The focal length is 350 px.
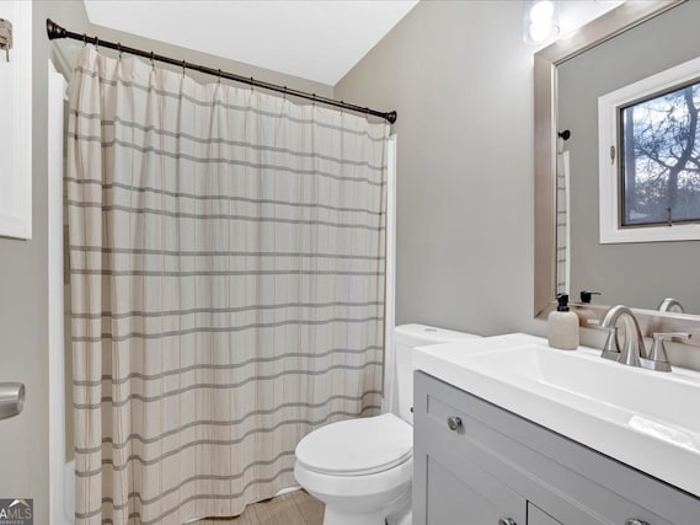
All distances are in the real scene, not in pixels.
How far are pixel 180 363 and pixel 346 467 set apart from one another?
33.6 inches

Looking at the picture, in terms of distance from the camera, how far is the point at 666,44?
982mm

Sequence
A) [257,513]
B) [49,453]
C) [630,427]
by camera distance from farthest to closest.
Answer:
[257,513], [49,453], [630,427]

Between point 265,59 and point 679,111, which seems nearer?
point 679,111

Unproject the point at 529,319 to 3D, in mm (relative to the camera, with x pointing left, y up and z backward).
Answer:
(-684, -216, -1326)

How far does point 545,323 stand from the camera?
1.27m

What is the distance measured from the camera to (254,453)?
172 cm

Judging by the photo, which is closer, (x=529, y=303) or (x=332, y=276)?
(x=529, y=303)

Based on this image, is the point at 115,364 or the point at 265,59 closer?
the point at 115,364

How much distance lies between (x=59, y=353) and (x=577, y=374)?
1856 millimetres

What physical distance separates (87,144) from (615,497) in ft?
6.15

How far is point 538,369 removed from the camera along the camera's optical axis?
1136mm

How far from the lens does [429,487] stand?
3.43ft

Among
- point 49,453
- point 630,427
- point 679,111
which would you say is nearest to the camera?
point 630,427

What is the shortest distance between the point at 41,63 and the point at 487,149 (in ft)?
5.57

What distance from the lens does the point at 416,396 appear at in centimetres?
110

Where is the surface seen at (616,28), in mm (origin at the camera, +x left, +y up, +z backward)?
(-822, 720, -1074)

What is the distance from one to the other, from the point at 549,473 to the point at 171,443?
1492mm

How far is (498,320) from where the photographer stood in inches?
56.8

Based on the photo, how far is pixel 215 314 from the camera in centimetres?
161

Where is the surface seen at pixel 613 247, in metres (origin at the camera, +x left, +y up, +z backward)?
(-0.83, 0.05, -1.10)

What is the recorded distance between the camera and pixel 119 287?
4.59ft

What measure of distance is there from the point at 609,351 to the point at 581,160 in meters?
0.63
